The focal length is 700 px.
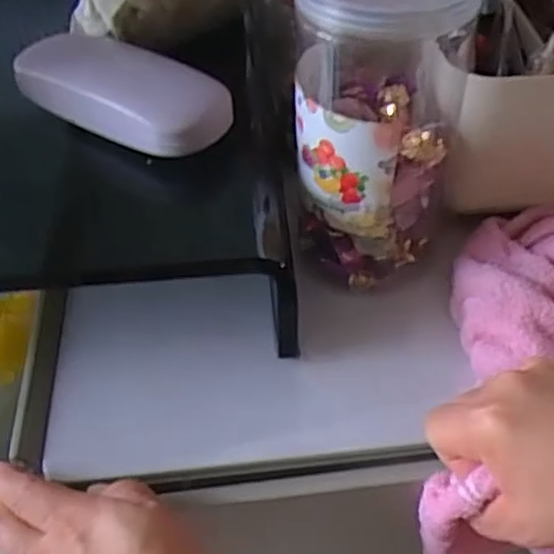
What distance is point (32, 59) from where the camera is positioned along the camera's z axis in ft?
1.479

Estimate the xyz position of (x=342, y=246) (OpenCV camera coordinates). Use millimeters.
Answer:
(42, -20, 450)

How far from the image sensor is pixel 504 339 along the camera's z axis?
0.397m

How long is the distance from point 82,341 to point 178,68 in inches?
6.96

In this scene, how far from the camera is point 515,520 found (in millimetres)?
328

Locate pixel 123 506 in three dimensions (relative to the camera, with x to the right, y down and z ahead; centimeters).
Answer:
(-7.1, 10.7, 32.7)

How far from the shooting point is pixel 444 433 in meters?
0.353

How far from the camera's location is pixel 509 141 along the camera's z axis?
0.442 meters

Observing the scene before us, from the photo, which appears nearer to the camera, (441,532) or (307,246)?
(441,532)

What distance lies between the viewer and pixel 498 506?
1.110 feet

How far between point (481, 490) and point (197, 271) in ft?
0.585

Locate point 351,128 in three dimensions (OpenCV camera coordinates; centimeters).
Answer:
(4.0, -8.0, 37.7)

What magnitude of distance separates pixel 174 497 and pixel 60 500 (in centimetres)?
6.0

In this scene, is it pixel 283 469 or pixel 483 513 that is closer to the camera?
pixel 483 513

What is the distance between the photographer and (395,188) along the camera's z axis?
411mm

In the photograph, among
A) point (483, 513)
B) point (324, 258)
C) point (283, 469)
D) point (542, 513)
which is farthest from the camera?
point (324, 258)

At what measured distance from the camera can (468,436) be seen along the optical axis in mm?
339

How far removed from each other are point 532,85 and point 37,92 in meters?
0.306

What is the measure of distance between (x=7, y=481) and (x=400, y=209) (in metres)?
0.267

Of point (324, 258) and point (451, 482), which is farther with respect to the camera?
point (324, 258)

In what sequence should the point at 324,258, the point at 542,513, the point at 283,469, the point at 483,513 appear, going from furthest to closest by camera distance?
the point at 324,258, the point at 283,469, the point at 483,513, the point at 542,513

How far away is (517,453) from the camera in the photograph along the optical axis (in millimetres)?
321

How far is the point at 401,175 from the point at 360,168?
0.029m
